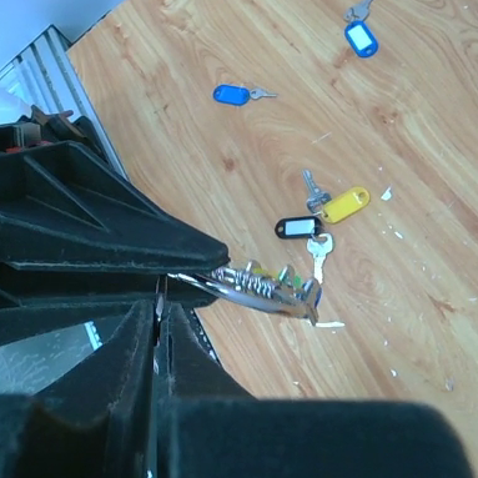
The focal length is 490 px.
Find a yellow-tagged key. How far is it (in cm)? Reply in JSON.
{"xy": [353, 200], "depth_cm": 47.3}
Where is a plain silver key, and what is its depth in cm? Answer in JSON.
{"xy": [356, 13], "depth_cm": 53.2}
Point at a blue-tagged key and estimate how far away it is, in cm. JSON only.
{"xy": [226, 94], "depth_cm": 57.9}
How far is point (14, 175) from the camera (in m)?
0.169
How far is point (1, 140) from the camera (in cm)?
18.6
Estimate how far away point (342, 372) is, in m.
0.441
